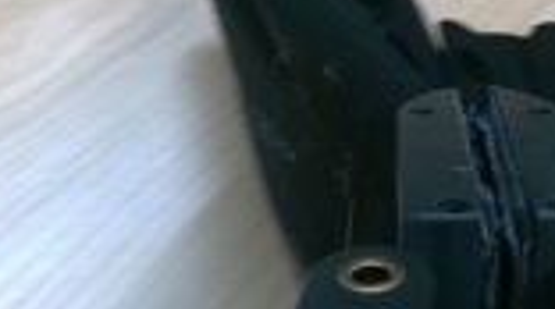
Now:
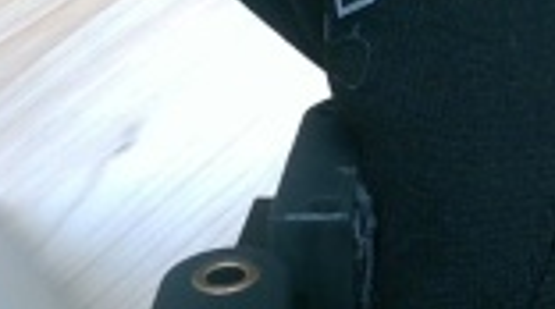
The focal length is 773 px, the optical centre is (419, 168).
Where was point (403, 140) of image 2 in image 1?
moved
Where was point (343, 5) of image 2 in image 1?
moved
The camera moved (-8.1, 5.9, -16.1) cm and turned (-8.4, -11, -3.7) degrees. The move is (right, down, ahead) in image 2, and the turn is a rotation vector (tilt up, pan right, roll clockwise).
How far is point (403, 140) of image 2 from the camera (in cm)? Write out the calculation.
In image 1: it moved, so can't triangulate
Depth: about 9.3 cm
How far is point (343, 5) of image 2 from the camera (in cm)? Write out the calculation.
In image 1: it moved, so can't triangulate
Depth: about 9.9 cm
